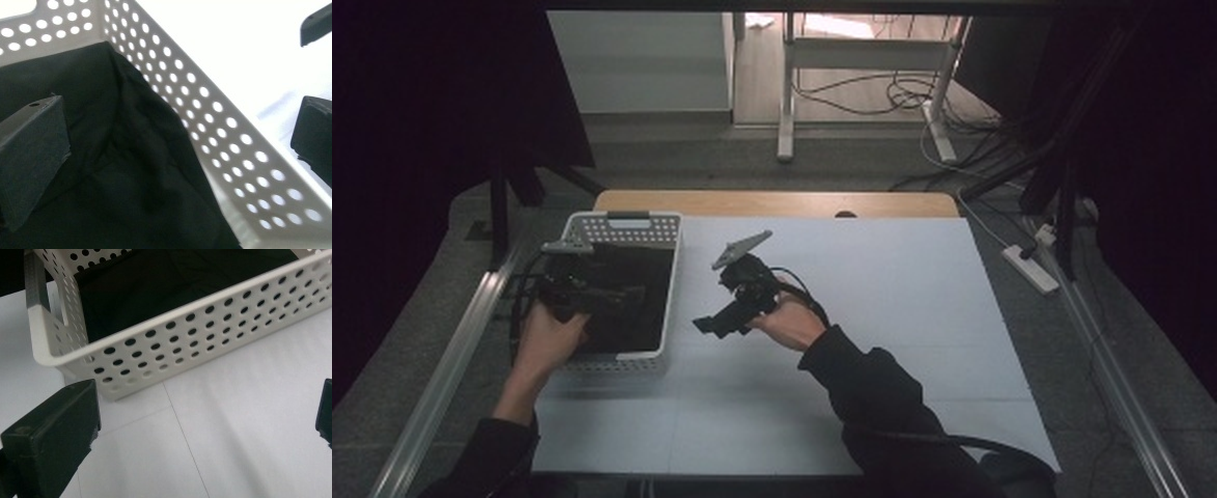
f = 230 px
Can you tell if the cloth at x=174, y=274 is more than 14 centimeters away from the camera? Write 1 for yes and 0 for no.

1

Can you tell if the basket at x=195, y=327 is more than 8 centimeters away from the camera? Write 1 for yes and 0 for no.

1

Can you tell if the surface at x=50, y=363 is more than 30 centimeters away from the camera? Write 1 for yes and 0 for no.

0

Can you tell if the surface at x=217, y=420 is more than 8 centimeters away from the camera? Write 1 for yes and 0 for no.

1

Can you tell if the surface at x=166, y=269 is more than 50 centimeters away from the camera? Write 1 for yes and 0 for no.

0

Can you tell if the surface at x=166, y=260 is more than 20 centimeters away from the camera? Write 1 for yes and 0 for no.

1

Tell me the distance from the camera to the surface at x=153, y=356. Report lengths in centimetres. Roughly is fine. Leave out the unit.

18

Let me know the depth of the surface at x=163, y=450. Report lengths in centimetres. Roughly is fine. Leave out the unit.

18

